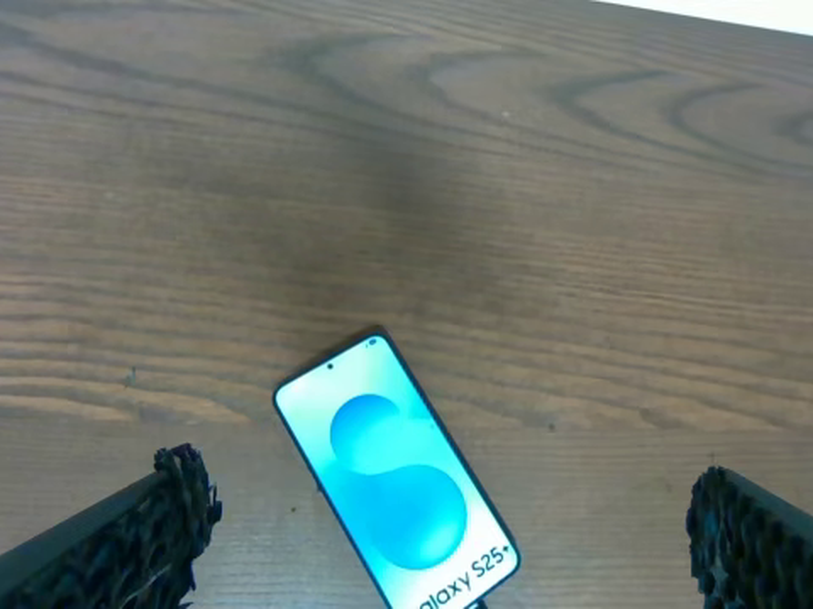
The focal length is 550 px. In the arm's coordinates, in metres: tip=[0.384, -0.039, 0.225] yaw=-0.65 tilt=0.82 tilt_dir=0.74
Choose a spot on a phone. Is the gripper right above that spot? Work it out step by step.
Phone: at (407, 498)
Spot straight below the gripper: (369, 499)
Offset right in the image ≈ 0.021 m
Offset up in the image ≈ 0.001 m
Image right, in the arm's axes = (cos(yaw), sin(yaw)) = (cos(-0.65), sin(-0.65)) = (0.796, -0.605)
Image up, in the arm's axes = (-sin(yaw), cos(yaw)) = (0.605, 0.796)
Move = offset right × image right + offset up × image up = 0.021 × (0.796, -0.605) + 0.001 × (0.605, 0.796) = (0.017, -0.012) m
Target = tip + move = (0.384, -0.039) + (0.017, -0.012) = (0.401, -0.051) m
Distance to move = √(0.017² + (-0.012)²) = 0.021 m
Lined up (within 0.02 m)? 0.021 ≥ 0.02, so no
